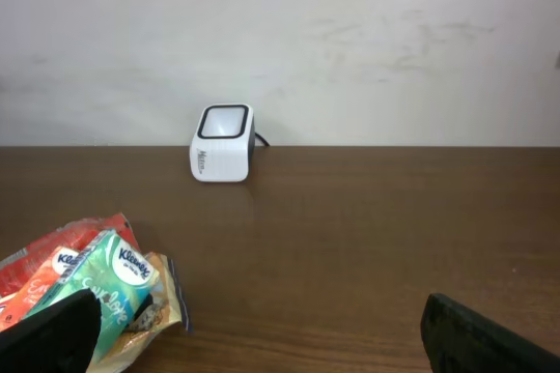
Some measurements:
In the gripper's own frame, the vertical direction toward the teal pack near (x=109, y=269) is down.
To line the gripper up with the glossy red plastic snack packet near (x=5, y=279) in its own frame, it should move 232 millimetres left and 133 millimetres down.
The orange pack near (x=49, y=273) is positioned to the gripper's left.
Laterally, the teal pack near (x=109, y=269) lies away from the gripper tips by 105 millimetres left.
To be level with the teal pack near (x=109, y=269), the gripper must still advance 115 millimetres.
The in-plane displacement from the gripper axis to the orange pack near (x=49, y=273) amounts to 161 millimetres left and 95 millimetres down.
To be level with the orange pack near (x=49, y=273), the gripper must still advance 130 millimetres.
